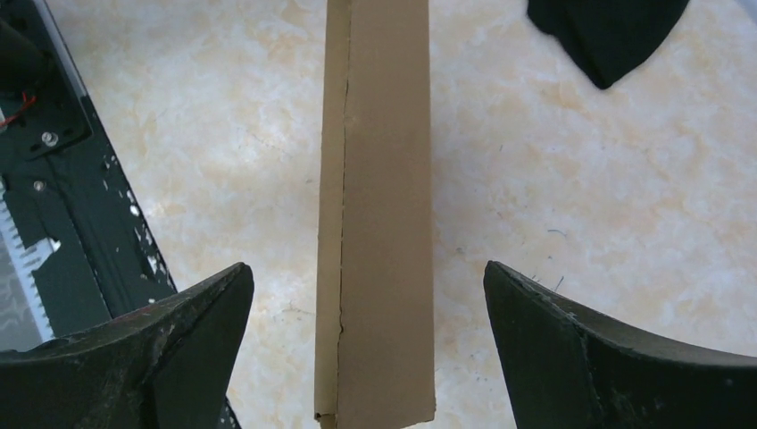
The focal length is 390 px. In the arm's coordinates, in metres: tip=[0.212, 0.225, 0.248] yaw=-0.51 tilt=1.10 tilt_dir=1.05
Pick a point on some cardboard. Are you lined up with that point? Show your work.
Cardboard: pixel (374, 319)
Going straight down, the gripper lands at: (368, 275)
Gap right in the image: about 0.003 m
Gap up in the image: about -0.019 m
Image right, in the arm's axes = (cos(yaw), sin(yaw)) = (cos(-0.51), sin(-0.51)) = (0.873, -0.488)
Image up, in the arm's axes = (-sin(yaw), cos(yaw)) = (0.488, 0.873)
Move = gap right * image right + gap up * image up = 0.003 * (0.873, -0.488) + (-0.019) * (0.488, 0.873) = (-0.007, -0.018) m
New position = tip + move = (0.212, 0.225) + (-0.007, -0.018) = (0.205, 0.207) m
Length of the move = sqrt((-0.007)^2 + (-0.018)^2) = 0.019 m
Lined up (within 0.02 m)? 0.019 < 0.02, so yes
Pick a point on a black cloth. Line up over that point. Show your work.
Black cloth: pixel (611, 31)
Going straight down, the gripper lands at: (368, 275)
Gap right in the image: about 0.266 m
Gap up in the image: about 0.283 m
Image right, in the arm's axes = (cos(yaw), sin(yaw)) = (cos(-0.51), sin(-0.51)) = (0.873, -0.488)
Image up, in the arm's axes = (-sin(yaw), cos(yaw)) = (0.488, 0.873)
Move = gap right * image right + gap up * image up = 0.266 * (0.873, -0.488) + 0.283 * (0.488, 0.873) = (0.370, 0.117) m
New position = tip + move = (0.212, 0.225) + (0.370, 0.117) = (0.582, 0.342) m
Length of the move = sqrt(0.370^2 + 0.117^2) = 0.388 m
Lined up before the move (within 0.02 m)? 0.388 >= 0.02, so no
